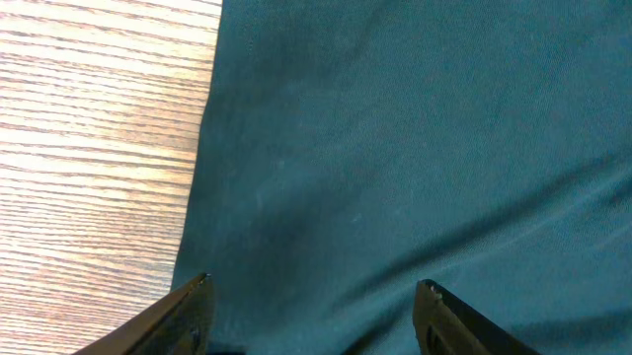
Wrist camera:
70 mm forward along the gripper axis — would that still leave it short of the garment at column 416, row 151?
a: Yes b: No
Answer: a
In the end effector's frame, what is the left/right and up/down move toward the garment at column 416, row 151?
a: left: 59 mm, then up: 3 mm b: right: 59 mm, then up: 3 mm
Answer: b
